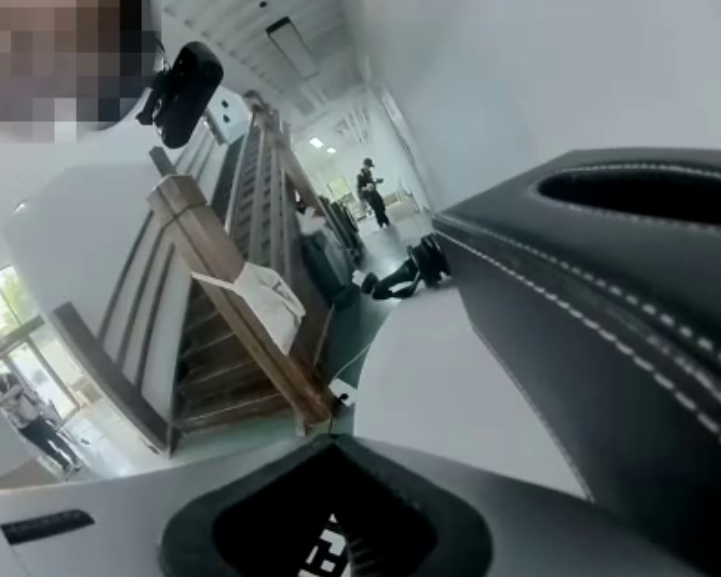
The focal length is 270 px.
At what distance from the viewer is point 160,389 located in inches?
69.43

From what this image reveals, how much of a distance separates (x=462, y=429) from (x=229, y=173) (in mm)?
4630

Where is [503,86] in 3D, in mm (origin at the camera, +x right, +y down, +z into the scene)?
(506, -704, 797)

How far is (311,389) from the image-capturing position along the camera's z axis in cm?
120.9

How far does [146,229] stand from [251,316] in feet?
7.31

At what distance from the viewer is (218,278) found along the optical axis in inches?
39.52

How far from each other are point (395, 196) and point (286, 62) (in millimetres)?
3079

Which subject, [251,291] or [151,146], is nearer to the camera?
[251,291]

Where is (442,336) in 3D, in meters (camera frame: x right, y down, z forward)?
(0.072, 0.042, 0.235)

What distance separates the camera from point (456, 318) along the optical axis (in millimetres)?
246

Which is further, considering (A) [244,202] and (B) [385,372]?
(A) [244,202]

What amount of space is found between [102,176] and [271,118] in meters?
1.87

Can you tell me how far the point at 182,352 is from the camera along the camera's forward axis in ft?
6.82

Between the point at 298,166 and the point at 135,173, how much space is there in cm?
188.5

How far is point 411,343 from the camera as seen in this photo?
0.806 ft

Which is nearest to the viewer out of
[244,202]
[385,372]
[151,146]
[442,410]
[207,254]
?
[442,410]

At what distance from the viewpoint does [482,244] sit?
4.52 inches

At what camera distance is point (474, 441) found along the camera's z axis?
140mm

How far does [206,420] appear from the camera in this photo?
1657mm

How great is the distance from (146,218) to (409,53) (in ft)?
9.12

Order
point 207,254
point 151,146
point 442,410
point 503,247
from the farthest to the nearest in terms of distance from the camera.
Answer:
point 151,146 → point 207,254 → point 442,410 → point 503,247

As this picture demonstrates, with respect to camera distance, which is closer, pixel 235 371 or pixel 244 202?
pixel 244 202

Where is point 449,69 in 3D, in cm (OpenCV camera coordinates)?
(43.5, -103.8, 110.8)
